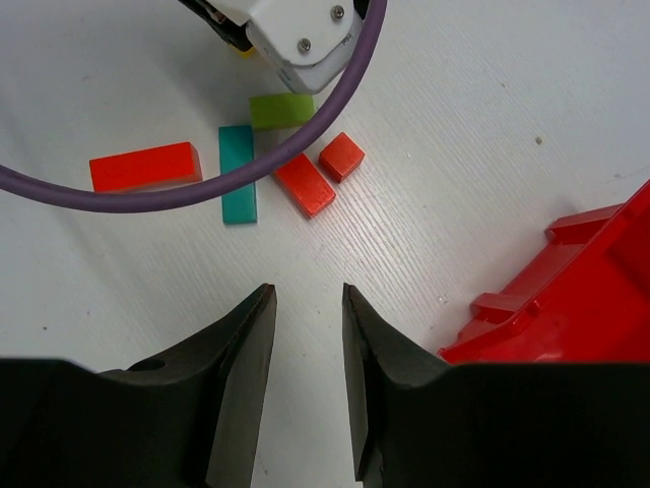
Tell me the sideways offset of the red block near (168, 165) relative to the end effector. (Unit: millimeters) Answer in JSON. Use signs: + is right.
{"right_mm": -111}

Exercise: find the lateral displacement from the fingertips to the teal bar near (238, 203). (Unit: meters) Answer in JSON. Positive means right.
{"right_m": -0.062}

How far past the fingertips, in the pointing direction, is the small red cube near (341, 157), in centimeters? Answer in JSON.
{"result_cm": 16.1}

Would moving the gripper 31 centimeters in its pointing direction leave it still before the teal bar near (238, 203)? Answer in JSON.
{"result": false}

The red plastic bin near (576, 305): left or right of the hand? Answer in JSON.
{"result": "right"}

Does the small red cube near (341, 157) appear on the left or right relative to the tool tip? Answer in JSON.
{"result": "right"}

